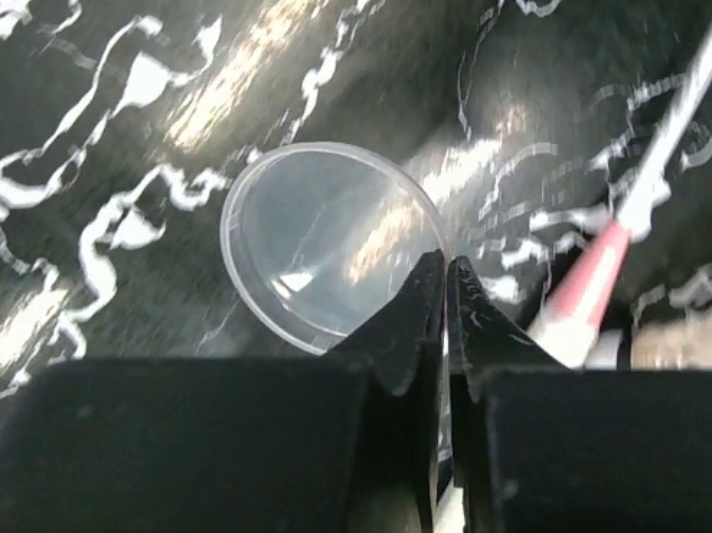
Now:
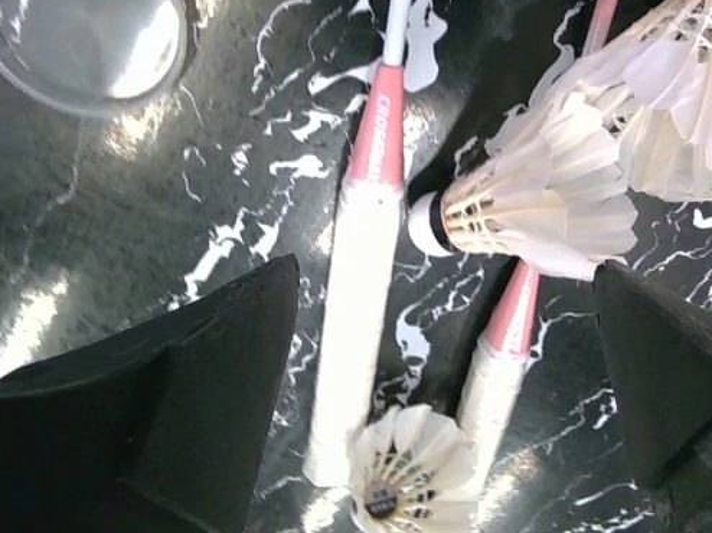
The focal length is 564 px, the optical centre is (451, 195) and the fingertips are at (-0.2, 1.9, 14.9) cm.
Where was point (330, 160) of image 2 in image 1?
[528, 283]
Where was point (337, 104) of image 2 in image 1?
[549, 237]
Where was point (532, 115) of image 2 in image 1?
out of view
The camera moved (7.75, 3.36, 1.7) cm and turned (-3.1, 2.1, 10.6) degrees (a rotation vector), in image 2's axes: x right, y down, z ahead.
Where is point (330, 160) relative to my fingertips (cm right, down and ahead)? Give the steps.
Match in image 1: (528, 283)
Lens distortion: small
Corrected for the turn = (528, 283) rotated by (3.1, -2.1, -10.6) degrees = (519, 238)
Shift in x = 519 − 330 = 189 px
Pixels from centre = 519 − 451 = 68 px
Depth = (focal length × move right − pixels from centre × move ahead) ÷ shift = (564 × 7.75 − 68 × 1.7) ÷ 189 = (4371 − 115.6) ÷ 189 = 4255.4 ÷ 189 = 22.5 cm
Right of the camera = (x − centre x) × depth ÷ focal length = (330 − 451) × 22.5 ÷ 564 = -4.8 cm
Down from the camera = (y − centre y) × depth ÷ focal length = (160 − 195) × 22.5 ÷ 564 = -1.4 cm
From the fingertips = (right, down, depth) − fingertips = (-4.8, -1.4, 22.5) − (-0.2, 1.9, 14.9) = (-4.6, -3.3, 7.6) cm
If I closed now, would that point be between the fingertips? no
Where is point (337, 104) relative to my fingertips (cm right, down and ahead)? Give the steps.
Match in image 1: (549, 237)
Lens distortion: small
Corrected for the turn = (549, 237) rotated by (3.1, -2.1, -10.6) degrees = (531, 190)
Shift in x = 531 − 337 = 194 px
Pixels from centre = 531 − 451 = 80 px
Depth = (focal length × move right − pixels from centre × move ahead) ÷ shift = (564 × 7.75 − 80 × 1.7) ÷ 194 = (4371 − 136) ÷ 194 = 4235 ÷ 194 = 21.8 cm
Right of the camera = (x − centre x) × depth ÷ focal length = (337 − 451) × 21.8 ÷ 564 = -4.4 cm
Down from the camera = (y − centre y) × depth ÷ focal length = (104 − 195) × 21.8 ÷ 564 = -3.5 cm
From the fingertips = (right, down, depth) − fingertips = (-4.4, -3.5, 21.8) − (-0.2, 1.9, 14.9) = (-4.2, -5.4, 6.9) cm
If I closed now, would that point be between the fingertips? no
